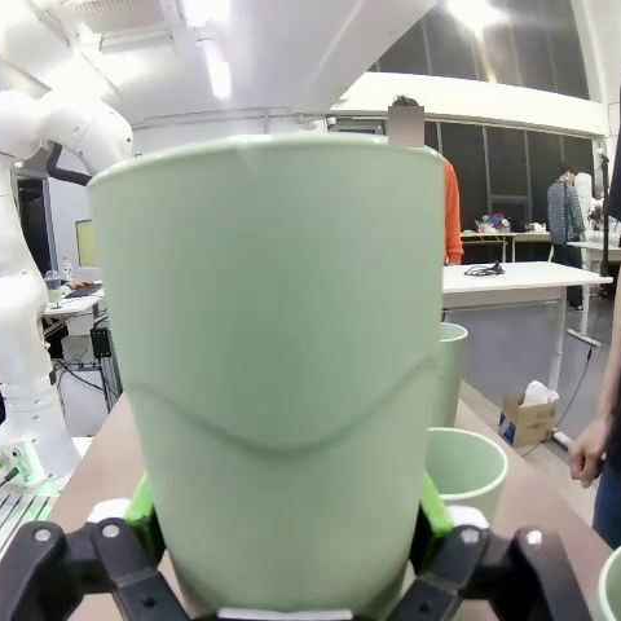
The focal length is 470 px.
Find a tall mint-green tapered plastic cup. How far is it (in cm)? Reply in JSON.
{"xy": [276, 307], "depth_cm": 6.6}
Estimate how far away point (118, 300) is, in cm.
7.8
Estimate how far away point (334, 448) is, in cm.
7.4
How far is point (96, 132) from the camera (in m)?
0.72
